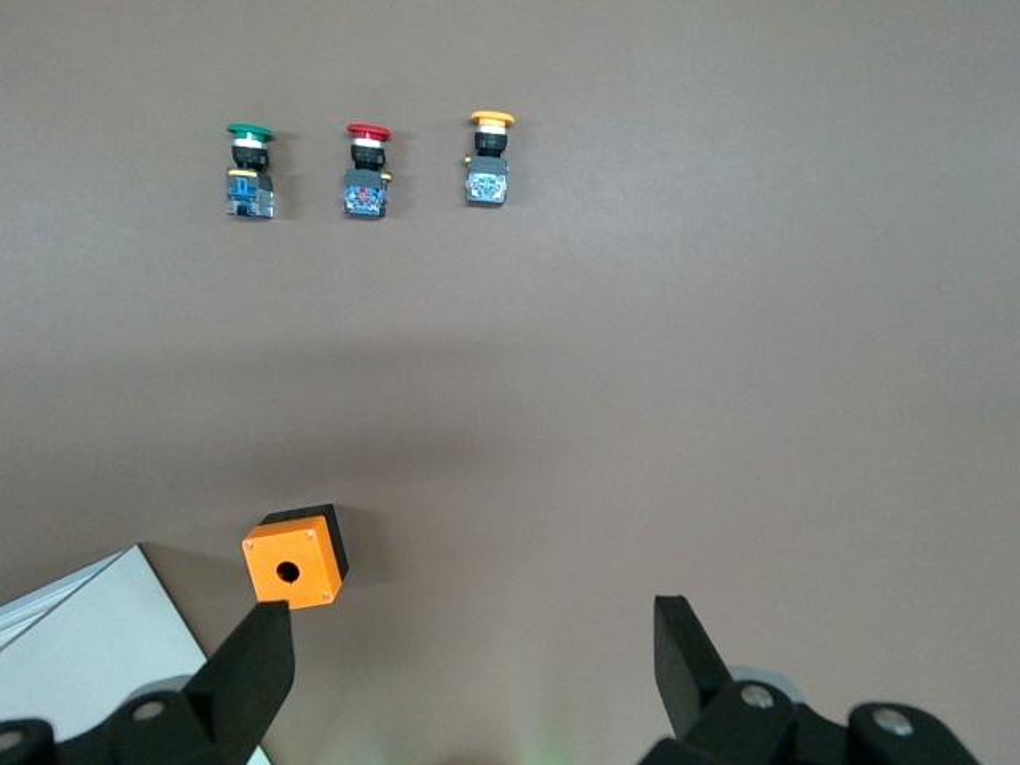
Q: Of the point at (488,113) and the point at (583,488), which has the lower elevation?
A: The point at (583,488) is lower.
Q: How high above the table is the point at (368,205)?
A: Its height is 27 millimetres.
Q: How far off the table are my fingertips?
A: I'd estimate 452 millimetres.
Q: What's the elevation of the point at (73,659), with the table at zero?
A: Its height is 148 millimetres.
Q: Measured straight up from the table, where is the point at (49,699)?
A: It's 184 millimetres up.
